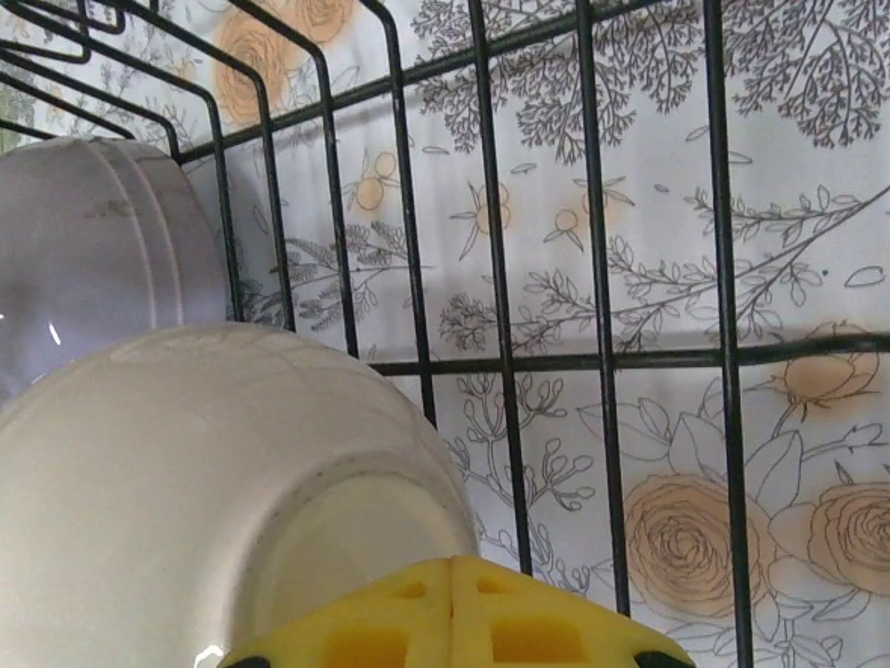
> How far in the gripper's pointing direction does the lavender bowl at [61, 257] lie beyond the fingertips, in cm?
9.6 cm ahead.
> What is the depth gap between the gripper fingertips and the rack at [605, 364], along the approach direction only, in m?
I'd say 0.067 m.
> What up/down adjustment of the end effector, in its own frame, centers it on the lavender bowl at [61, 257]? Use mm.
Go 28 mm up.
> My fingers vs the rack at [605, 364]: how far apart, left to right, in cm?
About 4.1 cm to the right.
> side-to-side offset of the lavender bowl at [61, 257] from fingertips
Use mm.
Approximately 110 mm to the left.
